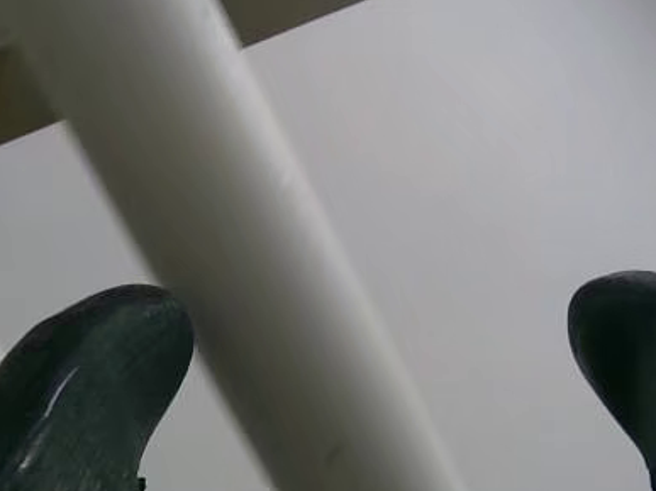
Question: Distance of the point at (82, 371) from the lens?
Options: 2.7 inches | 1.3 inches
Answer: 2.7 inches

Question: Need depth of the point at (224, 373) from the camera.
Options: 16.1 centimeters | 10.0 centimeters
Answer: 10.0 centimeters

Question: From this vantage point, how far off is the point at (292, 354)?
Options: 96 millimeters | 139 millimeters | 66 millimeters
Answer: 96 millimeters

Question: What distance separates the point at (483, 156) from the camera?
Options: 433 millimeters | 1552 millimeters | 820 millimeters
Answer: 820 millimeters

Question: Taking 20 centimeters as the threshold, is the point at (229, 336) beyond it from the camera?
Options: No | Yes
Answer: No

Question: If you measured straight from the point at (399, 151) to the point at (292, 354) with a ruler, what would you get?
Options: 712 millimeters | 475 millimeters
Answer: 712 millimeters

